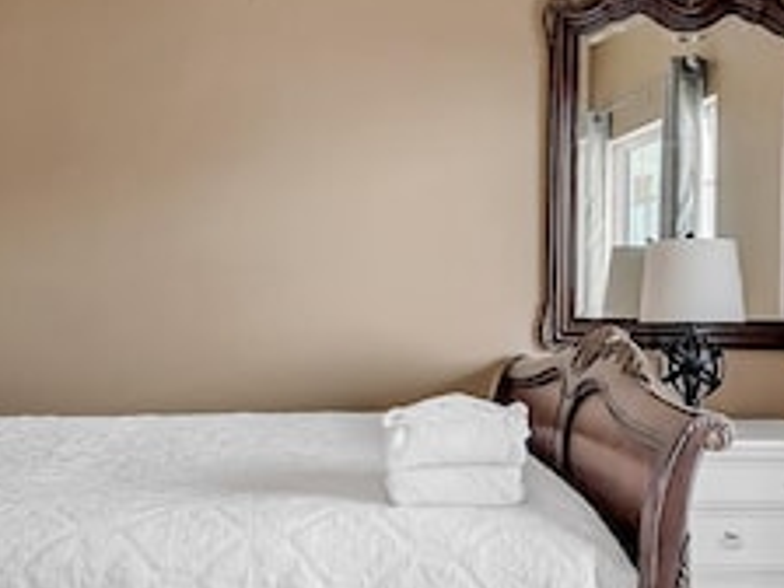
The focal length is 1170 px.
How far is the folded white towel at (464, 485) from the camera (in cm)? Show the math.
Edge pixels: (385, 485), (524, 485)
True size ≈ 25.2 cm
Size in the image = 524 − 385 = 139 px
Distance from the camera = focal length × true size / size in the image = 1170 × 25.2 / 139 = 212.1 cm
